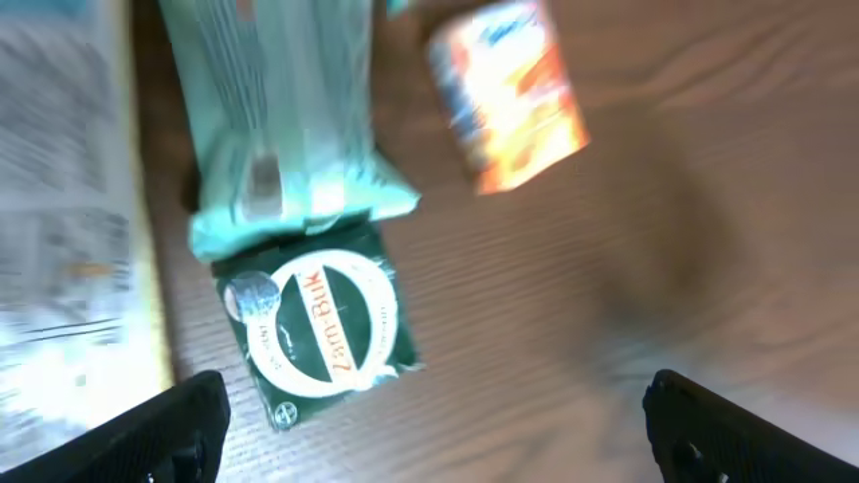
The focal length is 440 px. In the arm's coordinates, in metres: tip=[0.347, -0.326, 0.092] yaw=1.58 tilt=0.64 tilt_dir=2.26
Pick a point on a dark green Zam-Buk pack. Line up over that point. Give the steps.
Dark green Zam-Buk pack: pixel (328, 329)
Going straight down, the gripper lands at: (327, 319)
Gap right in the image ≈ 0.000 m
Gap up in the image ≈ -0.004 m
Image right, in the arm's axes = (cos(yaw), sin(yaw)) = (cos(1.58), sin(1.58)) = (-0.009, 1.000)
Image up, in the arm's axes = (-sin(yaw), cos(yaw)) = (-1.000, -0.009)
Move = gap right * image right + gap up * image up = 0.000 * (-0.009, 1.000) + (-0.004) * (-1.000, -0.009) = (0.004, 0.000) m
New position = tip + move = (0.347, -0.326) + (0.004, 0.000) = (0.351, -0.326) m
Length of the move = sqrt(0.004^2 + 0.000^2) = 0.004 m
Lined up before the move (within 0.02 m)? 0.004 < 0.02, so yes
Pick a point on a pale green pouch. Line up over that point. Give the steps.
Pale green pouch: pixel (289, 121)
Going straight down, the gripper lands at: (327, 319)
Gap right in the image ≈ -0.015 m
Gap up in the image ≈ 0.069 m
Image right, in the arm's axes = (cos(yaw), sin(yaw)) = (cos(1.58), sin(1.58)) = (-0.009, 1.000)
Image up, in the arm's axes = (-sin(yaw), cos(yaw)) = (-1.000, -0.009)
Move = gap right * image right + gap up * image up = -0.015 * (-0.009, 1.000) + 0.069 * (-1.000, -0.009) = (-0.069, -0.016) m
New position = tip + move = (0.347, -0.326) + (-0.069, -0.016) = (0.278, -0.342) m
Length of the move = sqrt((-0.069)^2 + (-0.016)^2) = 0.071 m
Lined up before the move (within 0.02 m)? 0.071 >= 0.02, so no
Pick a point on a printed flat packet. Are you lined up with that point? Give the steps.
Printed flat packet: pixel (66, 201)
Going straight down, the gripper lands at: (327, 319)
Gap right in the image ≈ -0.073 m
Gap up in the image ≈ 0.043 m
Image right, in the arm's axes = (cos(yaw), sin(yaw)) = (cos(1.58), sin(1.58)) = (-0.009, 1.000)
Image up, in the arm's axes = (-sin(yaw), cos(yaw)) = (-1.000, -0.009)
Move = gap right * image right + gap up * image up = -0.073 * (-0.009, 1.000) + 0.043 * (-1.000, -0.009) = (-0.042, -0.073) m
New position = tip + move = (0.347, -0.326) + (-0.042, -0.073) = (0.305, -0.399) m
Length of the move = sqrt((-0.042)^2 + (-0.073)^2) = 0.084 m
Lined up (within 0.02 m)? 0.084 >= 0.02, so no
